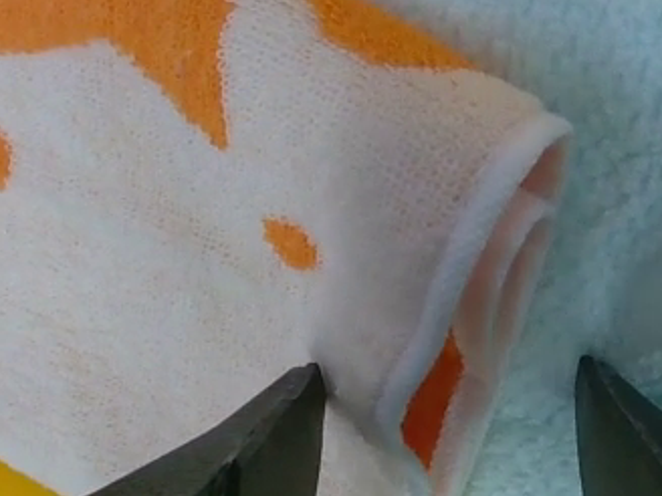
what's the real distance the spot at pixel 451,234 to the spot at pixel 509,432
(Unit: millimeters) Reply in plain English. Answer: My estimate is 42 mm.
What's the spatial distance between the spot at pixel 614,210 and the spot at pixel 307,486 (millimeters)? Reply in plain English. Answer: Looks like 65 mm.
Depth estimate for the spot at pixel 509,432, please. (Unit: millimeters) Reply in plain English. Answer: Roughly 133 mm from the viewpoint.
Work out how far the spot at pixel 451,234 is from the camera's viewpoint. (Unit: millimeters) Reply in plain English. Answer: 112 mm or so.
what depth is the spot at pixel 614,210 at
(Unit: millimeters) Reply in plain English. Answer: That's 112 mm.
